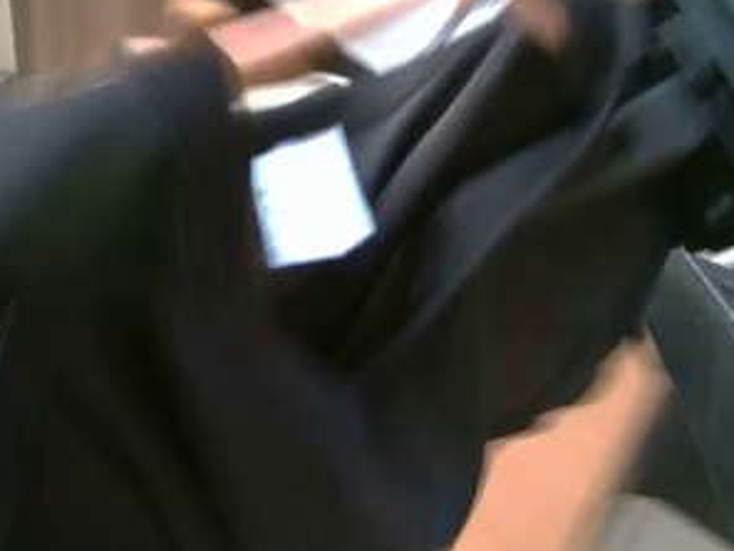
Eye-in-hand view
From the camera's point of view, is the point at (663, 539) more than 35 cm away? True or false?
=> true
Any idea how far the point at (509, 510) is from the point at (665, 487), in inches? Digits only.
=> 36.9
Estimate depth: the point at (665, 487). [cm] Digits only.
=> 48.2
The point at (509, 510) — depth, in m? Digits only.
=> 1.377
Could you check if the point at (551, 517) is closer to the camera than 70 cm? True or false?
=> false
